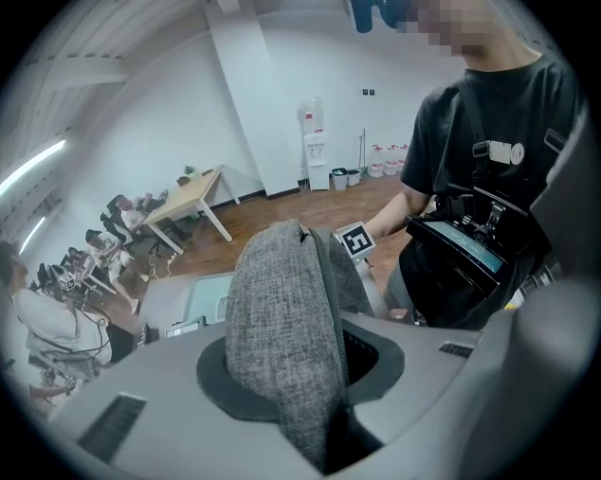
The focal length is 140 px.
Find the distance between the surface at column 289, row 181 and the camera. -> I'd say 2.350 m.
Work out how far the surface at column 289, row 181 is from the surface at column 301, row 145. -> Just about 0.635 m.
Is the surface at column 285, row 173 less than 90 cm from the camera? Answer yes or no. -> No.
